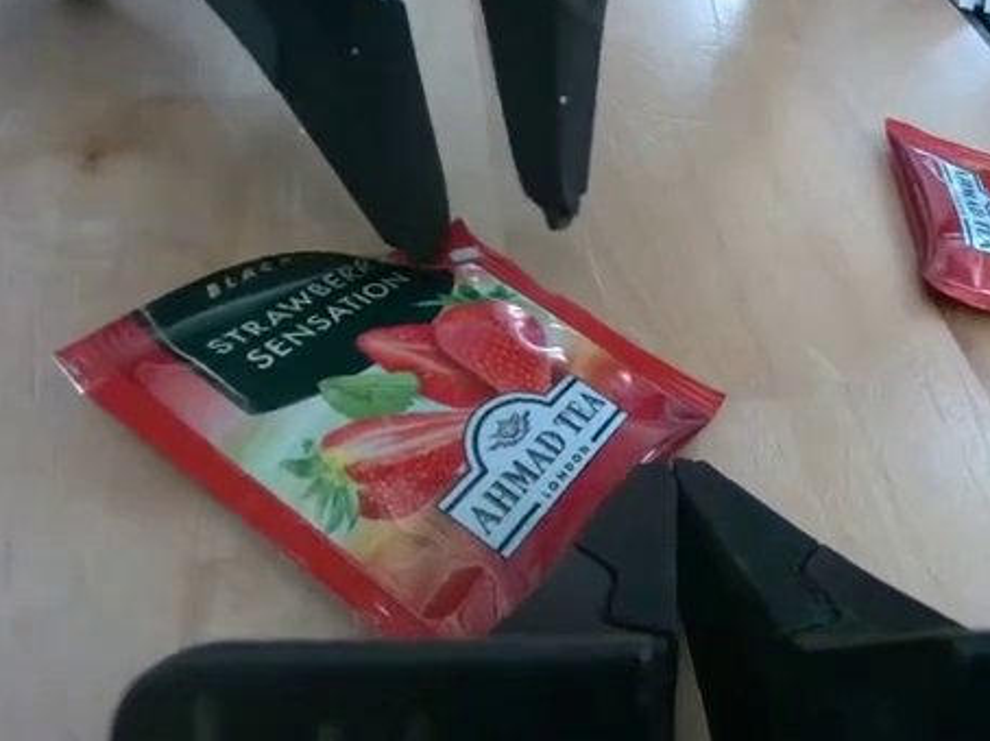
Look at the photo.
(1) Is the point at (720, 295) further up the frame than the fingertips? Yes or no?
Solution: yes
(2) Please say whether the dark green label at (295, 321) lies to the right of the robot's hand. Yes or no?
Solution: no
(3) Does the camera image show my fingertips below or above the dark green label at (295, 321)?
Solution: below
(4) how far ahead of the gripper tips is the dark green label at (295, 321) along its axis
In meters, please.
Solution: 0.010
